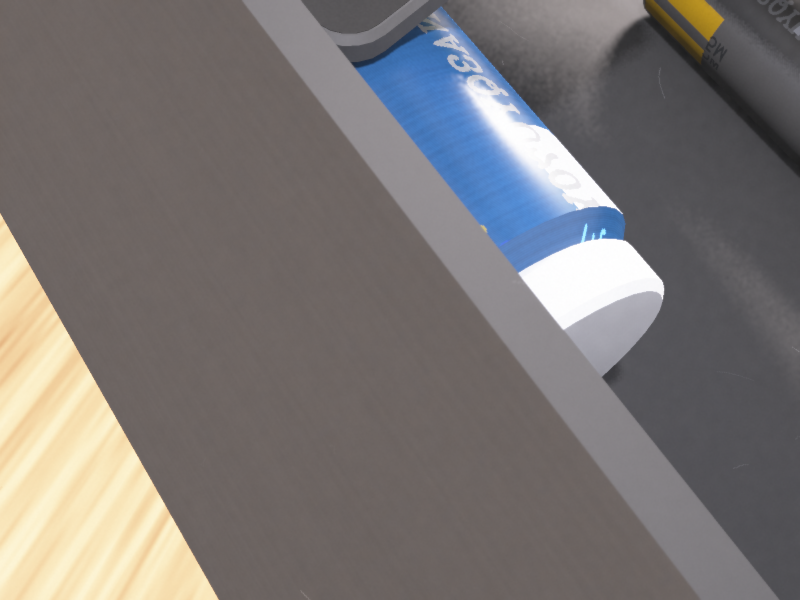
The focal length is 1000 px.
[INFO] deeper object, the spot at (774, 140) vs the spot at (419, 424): the spot at (774, 140)
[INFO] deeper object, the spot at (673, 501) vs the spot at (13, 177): the spot at (13, 177)
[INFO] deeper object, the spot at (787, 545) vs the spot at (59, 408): the spot at (787, 545)
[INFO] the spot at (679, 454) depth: 288 mm
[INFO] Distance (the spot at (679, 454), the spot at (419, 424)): 168 mm
